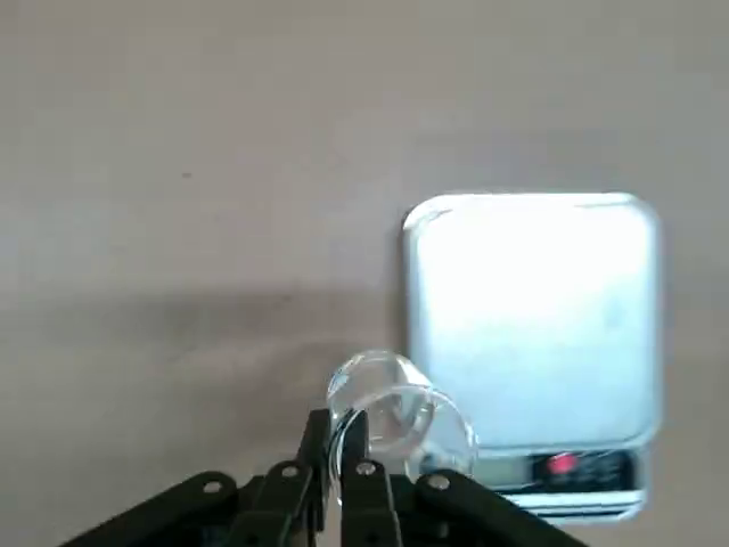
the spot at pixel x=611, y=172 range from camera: 283 millimetres.
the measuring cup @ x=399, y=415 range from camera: 217 millimetres.
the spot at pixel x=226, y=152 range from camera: 278 millimetres.
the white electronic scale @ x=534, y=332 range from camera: 253 millimetres.
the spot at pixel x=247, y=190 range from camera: 279 millimetres.
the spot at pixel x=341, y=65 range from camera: 277 millimetres.
